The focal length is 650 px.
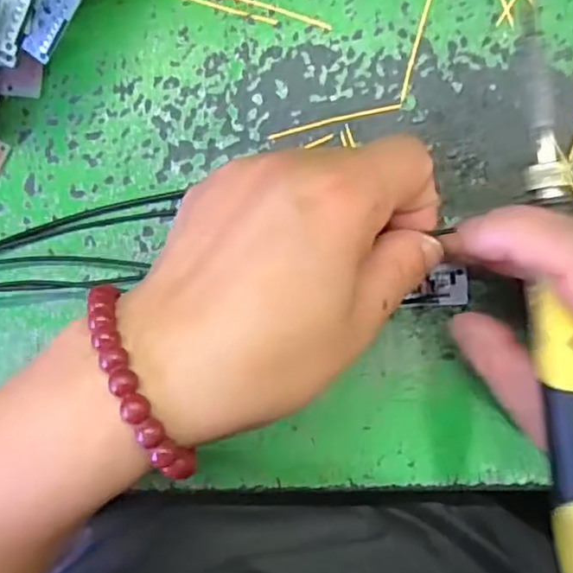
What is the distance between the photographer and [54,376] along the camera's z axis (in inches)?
7.51

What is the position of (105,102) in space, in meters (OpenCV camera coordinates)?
(-0.074, -0.075, 0.261)

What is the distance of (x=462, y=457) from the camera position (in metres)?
0.27

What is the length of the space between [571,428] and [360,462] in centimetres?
8.9

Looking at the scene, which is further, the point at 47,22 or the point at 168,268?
the point at 47,22

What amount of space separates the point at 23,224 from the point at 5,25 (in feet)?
0.27

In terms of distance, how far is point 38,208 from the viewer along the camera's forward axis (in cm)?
26.2

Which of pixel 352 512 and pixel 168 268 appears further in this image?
pixel 352 512

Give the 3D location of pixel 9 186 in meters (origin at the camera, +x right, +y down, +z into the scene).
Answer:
(-0.115, -0.041, 0.261)

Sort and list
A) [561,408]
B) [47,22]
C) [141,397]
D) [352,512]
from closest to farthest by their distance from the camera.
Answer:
[141,397] → [561,408] → [47,22] → [352,512]

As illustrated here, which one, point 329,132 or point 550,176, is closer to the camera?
point 550,176

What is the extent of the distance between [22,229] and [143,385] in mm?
122

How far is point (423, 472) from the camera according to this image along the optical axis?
26.8cm

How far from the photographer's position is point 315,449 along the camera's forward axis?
267mm

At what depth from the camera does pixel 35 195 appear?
26.2cm

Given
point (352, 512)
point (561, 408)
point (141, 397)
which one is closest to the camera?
point (141, 397)

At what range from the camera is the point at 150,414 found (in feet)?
0.57

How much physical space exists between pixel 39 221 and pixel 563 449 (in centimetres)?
20.8

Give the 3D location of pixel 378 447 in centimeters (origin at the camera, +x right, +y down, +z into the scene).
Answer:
(3.6, 6.4, 26.8)

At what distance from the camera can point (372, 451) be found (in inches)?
10.54

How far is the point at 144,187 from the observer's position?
10.36 inches

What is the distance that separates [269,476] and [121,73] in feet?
0.57

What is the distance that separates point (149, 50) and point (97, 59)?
21 millimetres
